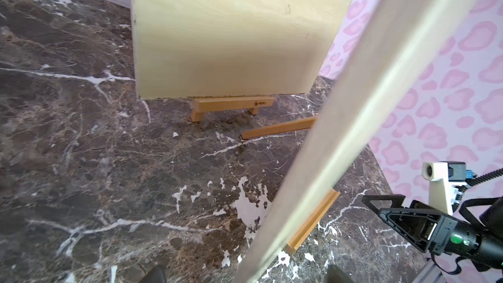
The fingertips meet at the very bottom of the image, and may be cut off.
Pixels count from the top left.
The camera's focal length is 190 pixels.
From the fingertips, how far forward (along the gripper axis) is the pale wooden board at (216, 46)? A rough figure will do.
274 millimeters
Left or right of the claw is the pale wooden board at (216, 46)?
Left
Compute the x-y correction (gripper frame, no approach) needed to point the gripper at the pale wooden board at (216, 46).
44 millimeters left, 109 millimeters up
